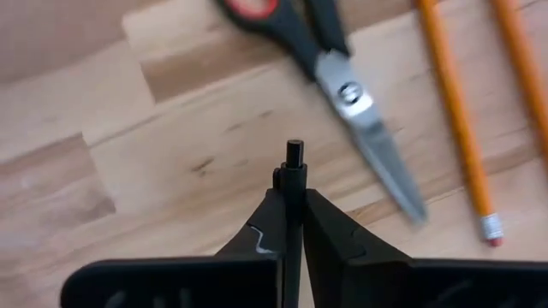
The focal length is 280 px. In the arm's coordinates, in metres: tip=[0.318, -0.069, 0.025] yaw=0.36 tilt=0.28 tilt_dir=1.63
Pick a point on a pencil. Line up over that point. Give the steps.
Pencil: pixel (490, 221)
Spot straight below the gripper: (290, 188)
Gap right in the picture ≈ 0.109 m
Gap up in the picture ≈ -0.020 m
Picture right, in the arm's axes = (cos(yaw), sin(yaw)) = (cos(0.36), sin(0.36)) = (0.936, 0.352)
Picture up, in the arm's axes = (-sin(yaw), cos(yaw)) = (-0.352, 0.936)
Move = gap right · picture right + gap up · picture up = 0.109 · (0.936, 0.352) + (-0.020) · (-0.352, 0.936) = (0.109, 0.020) m
Target = tip + move = (0.318, -0.069) + (0.109, 0.020) = (0.427, -0.049) m
Distance to move = √(0.109² + 0.020²) = 0.111 m
Lined up to begin with (within 0.02 m)? 0.111 ≥ 0.02, so no
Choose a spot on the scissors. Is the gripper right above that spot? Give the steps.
Scissors: pixel (320, 55)
Spot straight below the gripper: (290, 188)
Gap right in the picture ≈ 0.014 m
Gap up in the picture ≈ 0.065 m
Picture right, in the arm's axes = (cos(yaw), sin(yaw)) = (cos(0.36), sin(0.36)) = (0.936, 0.352)
Picture up, in the arm's axes = (-sin(yaw), cos(yaw)) = (-0.352, 0.936)
Move = gap right · picture right + gap up · picture up = 0.014 · (0.936, 0.352) + 0.065 · (-0.352, 0.936) = (-0.010, 0.066) m
Target = tip + move = (0.318, -0.069) + (-0.010, 0.066) = (0.308, -0.003) m
Distance to move = √((-0.010)² + 0.066²) = 0.067 m
Lined up (within 0.02 m)? 0.067 ≥ 0.02, so no
